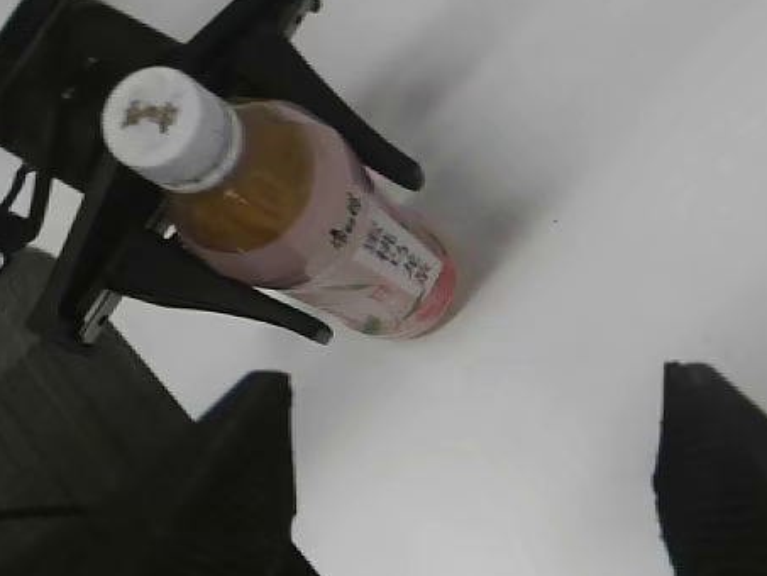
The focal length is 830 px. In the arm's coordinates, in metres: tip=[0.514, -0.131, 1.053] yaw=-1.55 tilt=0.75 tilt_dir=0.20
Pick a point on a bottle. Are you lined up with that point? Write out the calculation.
Bottle: pixel (320, 229)
Where the gripper would land if it went straight down: (563, 493)
Error right in the image ≈ -0.067 m
Error up in the image ≈ 0.078 m
Image right, in the arm's axes = (cos(yaw), sin(yaw)) = (cos(-1.55), sin(-1.55)) = (0.021, -1.000)
Image up, in the arm's axes = (-sin(yaw), cos(yaw)) = (1.000, 0.021)
Move = error right × image right + error up × image up = -0.067 × (0.021, -1.000) + 0.078 × (1.000, 0.021) = (0.077, 0.069) m
Target = tip + move = (0.514, -0.131) + (0.077, 0.069) = (0.591, -0.062) m
Length of the move = √(0.077² + 0.069²) = 0.103 m
Lined up (within 0.02 m)? 0.103 ≥ 0.02, so no
